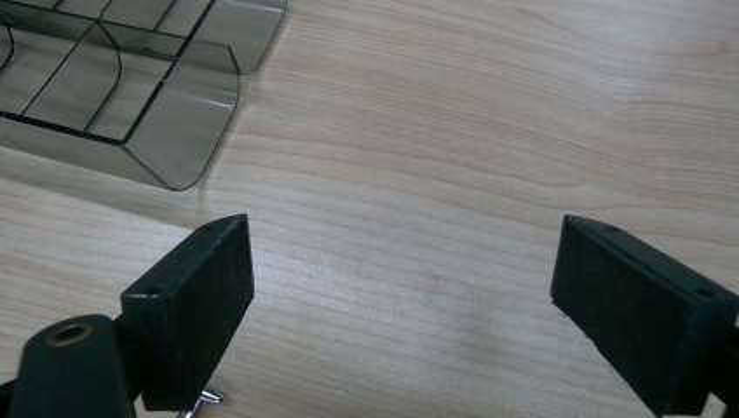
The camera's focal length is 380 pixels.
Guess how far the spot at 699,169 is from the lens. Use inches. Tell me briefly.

6.1in.

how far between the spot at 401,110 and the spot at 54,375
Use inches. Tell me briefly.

~5.8in

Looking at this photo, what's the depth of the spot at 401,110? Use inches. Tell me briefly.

The spot at 401,110 sits about 6.6in away.

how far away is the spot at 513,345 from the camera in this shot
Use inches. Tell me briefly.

Looks like 5.1in.

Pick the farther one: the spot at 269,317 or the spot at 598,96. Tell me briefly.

The spot at 598,96 sits farther back.

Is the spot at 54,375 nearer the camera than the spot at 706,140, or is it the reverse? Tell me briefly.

the spot at 54,375

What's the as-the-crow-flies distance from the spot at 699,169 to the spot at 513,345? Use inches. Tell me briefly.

My estimate is 4.3in.

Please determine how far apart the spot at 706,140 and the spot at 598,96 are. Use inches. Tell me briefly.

My estimate is 1.8in.

